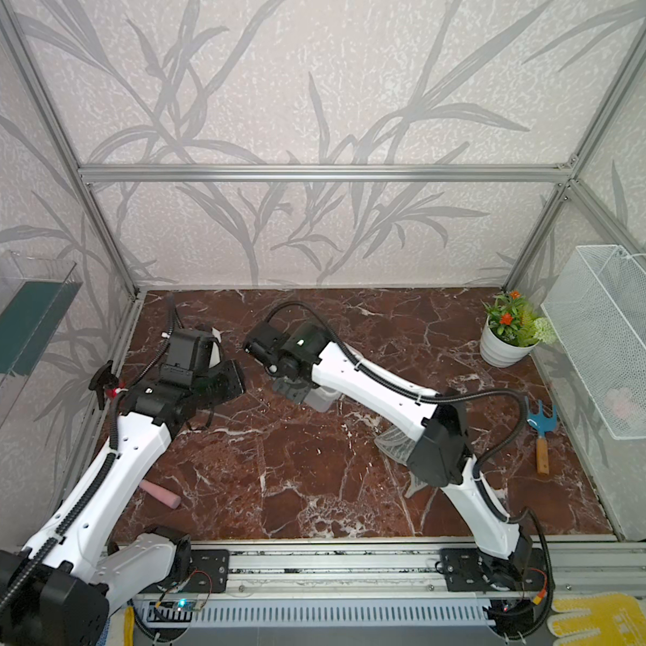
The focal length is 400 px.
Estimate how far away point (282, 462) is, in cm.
88.8
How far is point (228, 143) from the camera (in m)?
0.922
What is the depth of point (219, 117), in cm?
88.1
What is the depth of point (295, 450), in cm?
90.6
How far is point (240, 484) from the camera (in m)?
0.859
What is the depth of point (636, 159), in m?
0.807
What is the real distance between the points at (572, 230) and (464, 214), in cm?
25.9
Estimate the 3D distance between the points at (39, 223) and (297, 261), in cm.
64.8
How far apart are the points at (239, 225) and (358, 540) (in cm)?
82.0
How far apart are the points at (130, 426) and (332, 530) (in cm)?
49.6
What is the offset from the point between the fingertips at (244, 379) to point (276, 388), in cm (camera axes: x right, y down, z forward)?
6.6, 1.2, -2.9
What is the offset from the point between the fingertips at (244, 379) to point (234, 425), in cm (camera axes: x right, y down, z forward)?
-4.8, 13.0, 15.4
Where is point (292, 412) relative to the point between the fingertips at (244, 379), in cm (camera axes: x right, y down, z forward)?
9.1, 10.5, 17.4
